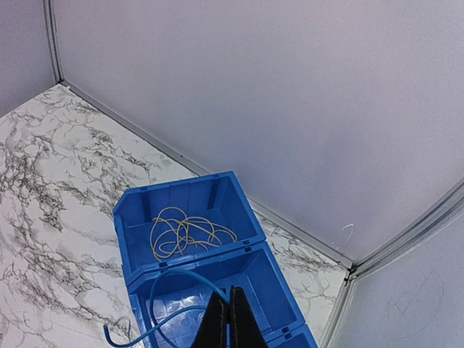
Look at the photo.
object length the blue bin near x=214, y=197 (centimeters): 24.0
